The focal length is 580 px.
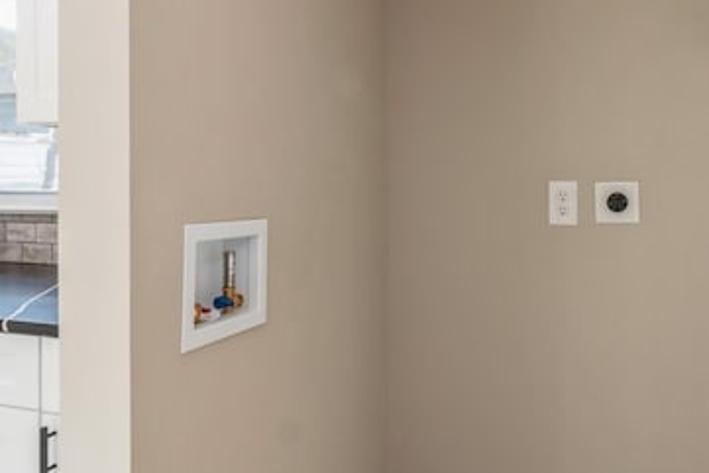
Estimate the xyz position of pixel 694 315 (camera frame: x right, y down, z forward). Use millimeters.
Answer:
(955, 221, 1554)

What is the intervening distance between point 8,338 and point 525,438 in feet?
4.66

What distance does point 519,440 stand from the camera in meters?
1.79

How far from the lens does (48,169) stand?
2.43 metres

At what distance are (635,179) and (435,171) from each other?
0.60 m

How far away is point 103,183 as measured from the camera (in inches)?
36.5

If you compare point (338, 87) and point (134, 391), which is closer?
point (134, 391)

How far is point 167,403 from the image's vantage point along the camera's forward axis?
103 centimetres

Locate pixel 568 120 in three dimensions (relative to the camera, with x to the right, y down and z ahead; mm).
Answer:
(634, -342, 1637)

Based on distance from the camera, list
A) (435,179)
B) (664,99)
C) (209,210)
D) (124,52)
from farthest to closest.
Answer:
(435,179)
(664,99)
(209,210)
(124,52)

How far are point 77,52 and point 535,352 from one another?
1.41 metres

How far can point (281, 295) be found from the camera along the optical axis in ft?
4.41

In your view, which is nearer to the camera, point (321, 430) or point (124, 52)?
point (124, 52)

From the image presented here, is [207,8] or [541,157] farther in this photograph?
[541,157]

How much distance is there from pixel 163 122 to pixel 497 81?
109 centimetres

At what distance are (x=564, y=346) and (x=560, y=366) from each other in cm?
6

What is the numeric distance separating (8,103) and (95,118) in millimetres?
1859

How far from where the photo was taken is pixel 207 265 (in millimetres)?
1162

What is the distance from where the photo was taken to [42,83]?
77.3 inches

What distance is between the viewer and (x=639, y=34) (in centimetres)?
154

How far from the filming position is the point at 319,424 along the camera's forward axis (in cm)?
153

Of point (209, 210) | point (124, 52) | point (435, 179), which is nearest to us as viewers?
point (124, 52)

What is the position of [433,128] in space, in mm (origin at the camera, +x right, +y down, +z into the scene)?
(254, -345, 1816)
